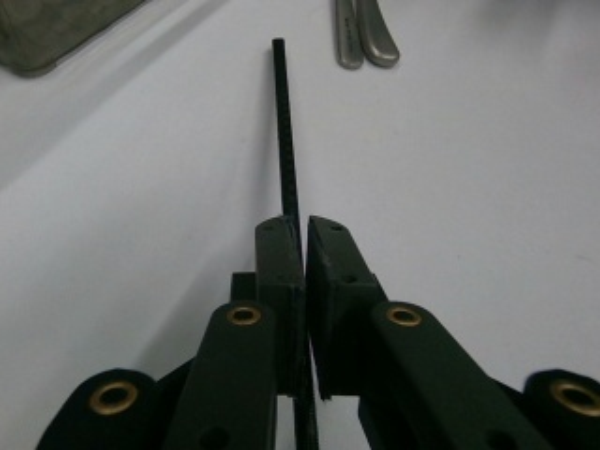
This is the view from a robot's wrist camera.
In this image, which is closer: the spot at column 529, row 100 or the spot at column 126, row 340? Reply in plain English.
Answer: Going with the spot at column 126, row 340.
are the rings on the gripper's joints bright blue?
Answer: No, they're brass-coloured.
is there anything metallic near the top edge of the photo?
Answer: Yes, two silver handle-like ends are visible at the top.
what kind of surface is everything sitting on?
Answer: It's a plain, smooth white or light grey surface.
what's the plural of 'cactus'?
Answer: Cacti or cactuses.
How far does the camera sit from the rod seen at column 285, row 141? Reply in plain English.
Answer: Depth: 15.6 centimetres.
